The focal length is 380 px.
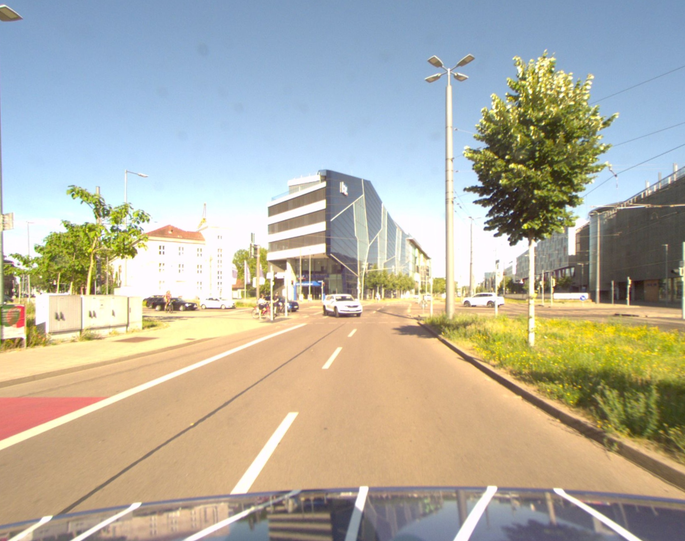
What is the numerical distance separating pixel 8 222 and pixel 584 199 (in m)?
13.8

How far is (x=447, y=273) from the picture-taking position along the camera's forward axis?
17624 mm

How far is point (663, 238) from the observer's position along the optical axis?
7565cm

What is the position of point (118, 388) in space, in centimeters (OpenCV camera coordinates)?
(-420, 223, 725)

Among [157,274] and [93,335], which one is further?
[157,274]

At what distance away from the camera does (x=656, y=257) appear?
71280 millimetres

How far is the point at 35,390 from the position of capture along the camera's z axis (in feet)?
24.0

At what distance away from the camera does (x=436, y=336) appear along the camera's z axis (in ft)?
44.6

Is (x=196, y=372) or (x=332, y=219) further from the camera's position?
(x=332, y=219)

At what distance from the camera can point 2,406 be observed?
20.6ft

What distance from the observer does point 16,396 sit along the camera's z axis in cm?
691

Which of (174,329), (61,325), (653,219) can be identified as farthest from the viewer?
(653,219)

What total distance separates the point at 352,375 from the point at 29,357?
331 inches

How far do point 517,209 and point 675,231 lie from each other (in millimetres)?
81300

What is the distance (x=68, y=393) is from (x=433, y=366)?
7.22m

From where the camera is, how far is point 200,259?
269 feet

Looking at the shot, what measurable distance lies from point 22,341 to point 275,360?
667 centimetres

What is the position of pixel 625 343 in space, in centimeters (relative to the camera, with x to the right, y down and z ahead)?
(868, 224, 1099)

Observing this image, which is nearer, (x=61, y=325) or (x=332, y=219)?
(x=61, y=325)

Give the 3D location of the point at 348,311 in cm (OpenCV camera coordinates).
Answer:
(46, 282, 2592)

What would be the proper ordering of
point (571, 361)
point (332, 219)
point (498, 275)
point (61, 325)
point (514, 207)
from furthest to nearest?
point (332, 219) > point (498, 275) > point (61, 325) > point (514, 207) > point (571, 361)

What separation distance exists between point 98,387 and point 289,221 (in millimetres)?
67815

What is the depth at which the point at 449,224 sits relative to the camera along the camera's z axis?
1774 cm
